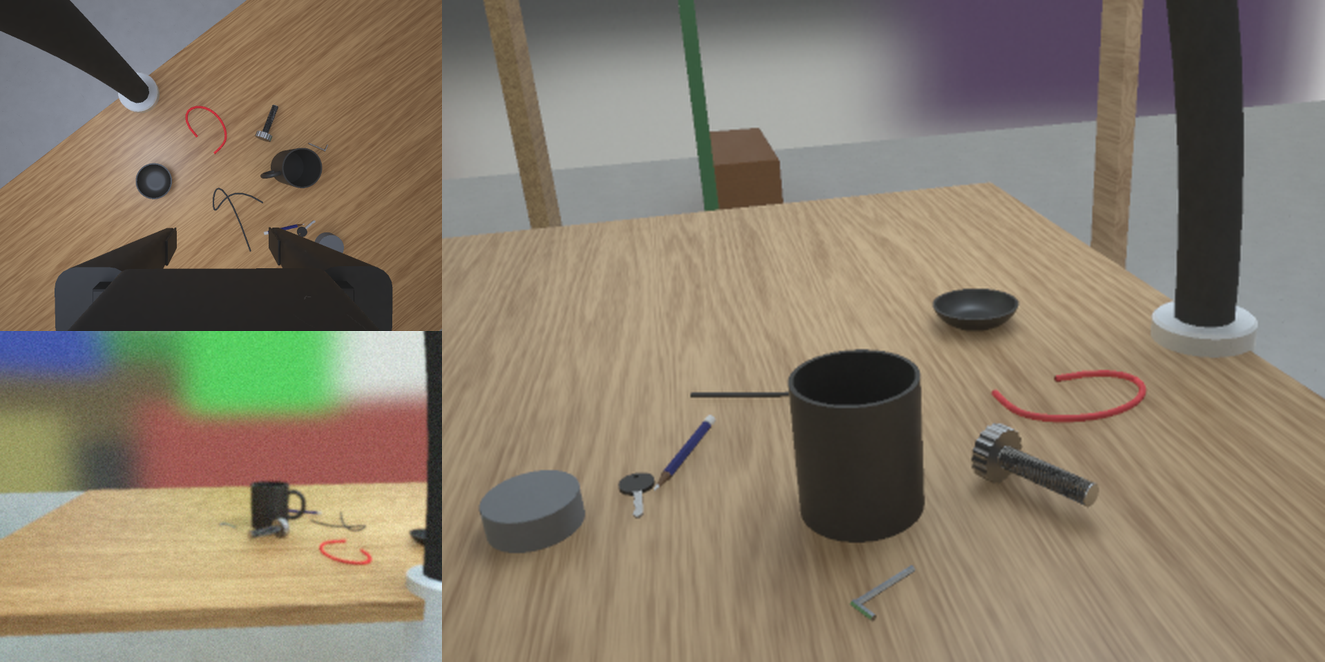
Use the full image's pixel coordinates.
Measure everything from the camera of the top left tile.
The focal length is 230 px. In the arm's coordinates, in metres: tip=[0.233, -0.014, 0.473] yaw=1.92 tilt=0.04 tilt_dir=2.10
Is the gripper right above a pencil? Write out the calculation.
Pencil: at (286, 227)
Where the gripper would land: (216, 184)
Offset right in the picture ≈ 0.165 m
Offset up in the picture ≈ -0.104 m
Picture right, in the arm's axes = (cos(yaw), sin(yaw)) = (cos(1.92), sin(1.92)) = (-0.342, 0.940)
Picture up, in the arm's axes = (-sin(yaw), cos(yaw)) = (-0.940, -0.342)
Move = offset right · picture right + offset up · picture up = 0.165 · (-0.342, 0.940) + (-0.104) · (-0.940, -0.342) = (0.041, 0.191) m
New position = tip + move = (0.233, -0.014) + (0.041, 0.191) = (0.274, 0.177) m
Length of the move = √(0.041² + 0.191²) = 0.195 m
Lined up (within 0.02 m)? 0.195 ≥ 0.02, so no
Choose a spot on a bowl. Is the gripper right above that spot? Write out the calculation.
Bowl: at (153, 180)
Where the gripper would land: (216, 184)
Offset right in the picture ≈ -0.147 m
Offset up in the picture ≈ 0.010 m
Picture right, in the arm's axes = (cos(yaw), sin(yaw)) = (cos(1.92), sin(1.92)) = (-0.342, 0.940)
Picture up, in the arm's axes = (-sin(yaw), cos(yaw)) = (-0.940, -0.342)
Move = offset right · picture right + offset up · picture up = -0.147 · (-0.342, 0.940) + 0.010 · (-0.940, -0.342) = (0.041, -0.142) m
New position = tip + move = (0.233, -0.014) + (0.041, -0.142) = (0.274, -0.156) m
Length of the move = √(0.041² + (-0.142)²) = 0.148 m
Lined up (within 0.02 m)? 0.148 ≥ 0.02, so no
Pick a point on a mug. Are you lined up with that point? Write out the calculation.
Mug: at (296, 168)
Where the gripper would land: (216, 184)
Offset right in the picture ≈ 0.191 m
Offset up in the picture ≈ 0.039 m
Picture right, in the arm's axes = (cos(yaw), sin(yaw)) = (cos(1.92), sin(1.92)) = (-0.342, 0.940)
Picture up, in the arm's axes = (-sin(yaw), cos(yaw)) = (-0.940, -0.342)
Move = offset right · picture right + offset up · picture up = 0.191 · (-0.342, 0.940) + 0.039 · (-0.940, -0.342) = (-0.102, 0.166) m
New position = tip + move = (0.233, -0.014) + (-0.102, 0.166) = (0.131, 0.152) m
Length of the move = √((-0.102)² + 0.166²) = 0.195 m
Lined up (within 0.02 m)? 0.195 ≥ 0.02, so no
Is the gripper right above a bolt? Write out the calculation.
Bolt: at (266, 127)
Where the gripper would land: (216, 184)
Offset right in the picture ≈ 0.116 m
Offset up in the picture ≈ 0.133 m
Picture right, in the arm's axes = (cos(yaw), sin(yaw)) = (cos(1.92), sin(1.92)) = (-0.342, 0.940)
Picture up, in the arm's axes = (-sin(yaw), cos(yaw)) = (-0.940, -0.342)
Move = offset right · picture right + offset up · picture up = 0.116 · (-0.342, 0.940) + 0.133 · (-0.940, -0.342) = (-0.165, 0.064) m
New position = tip + move = (0.233, -0.014) + (-0.165, 0.064) = (0.068, 0.050) m
Length of the move = √((-0.165)² + 0.064²) = 0.177 m
Lined up (within 0.02 m)? 0.177 ≥ 0.02, so no
